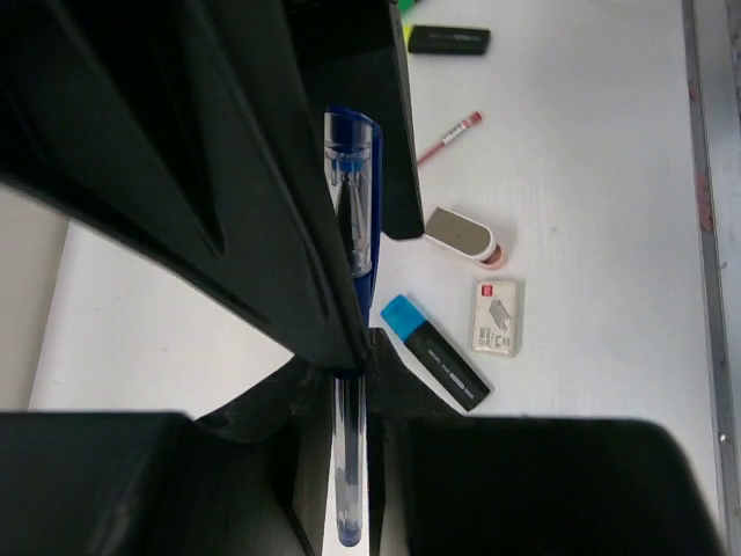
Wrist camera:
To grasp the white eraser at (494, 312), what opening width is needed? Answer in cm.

Approximately 3.1 centimeters

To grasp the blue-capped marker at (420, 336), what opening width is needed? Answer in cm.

Approximately 2.4 centimeters

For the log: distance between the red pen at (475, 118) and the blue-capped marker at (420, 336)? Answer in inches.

Approximately 7.5 inches

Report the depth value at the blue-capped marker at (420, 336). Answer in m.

Approximately 0.354 meters

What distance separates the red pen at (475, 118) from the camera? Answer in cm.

Approximately 38.5 centimeters

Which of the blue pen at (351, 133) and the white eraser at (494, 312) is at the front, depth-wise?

The blue pen

